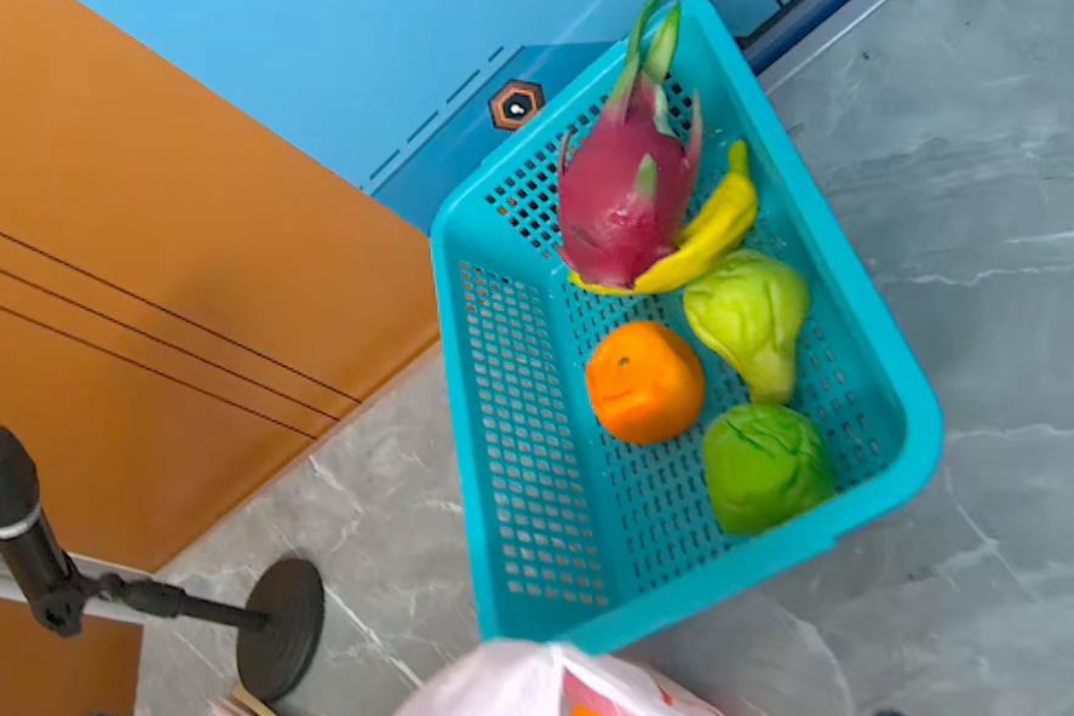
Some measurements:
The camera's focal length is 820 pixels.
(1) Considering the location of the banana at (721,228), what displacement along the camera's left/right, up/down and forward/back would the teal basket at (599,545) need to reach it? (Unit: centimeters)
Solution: right by 8.3 cm, up by 19.6 cm, forward by 1.1 cm
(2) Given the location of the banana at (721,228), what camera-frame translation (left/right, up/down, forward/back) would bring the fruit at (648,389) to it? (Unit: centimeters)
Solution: right by 5.6 cm, up by 9.7 cm, forward by 3.6 cm
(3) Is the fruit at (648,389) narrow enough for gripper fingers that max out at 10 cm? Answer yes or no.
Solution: yes
